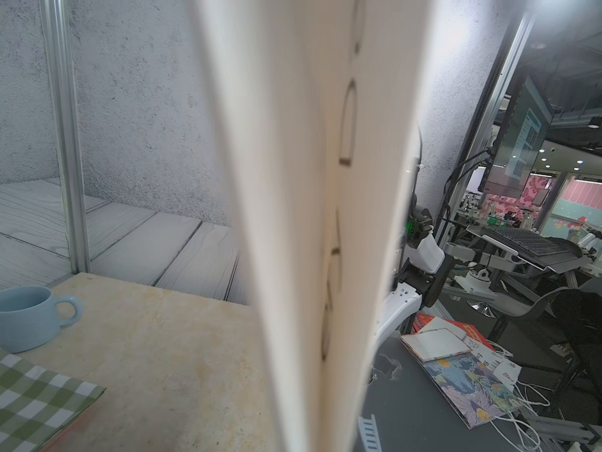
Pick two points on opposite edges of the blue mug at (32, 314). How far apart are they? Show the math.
Actual span ≈ 11.4 cm
Endpoints: (27, 286), (38, 346)
Span in the image = √((38 − 27)² + (346 − 286)²) = 61 px
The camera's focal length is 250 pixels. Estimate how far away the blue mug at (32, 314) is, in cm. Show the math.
Distance from the camera = focal length × actual span ÷ span in the image = 250 × 11.4 ÷ 61 = 46.7 cm
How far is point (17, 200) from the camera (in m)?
0.567
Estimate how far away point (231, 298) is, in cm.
77.0
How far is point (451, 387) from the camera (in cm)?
63.5
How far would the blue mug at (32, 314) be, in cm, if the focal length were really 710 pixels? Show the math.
Distance from the camera = focal length × actual span ÷ span in the image = 710 × 11.4 ÷ 61 = 132.7 cm
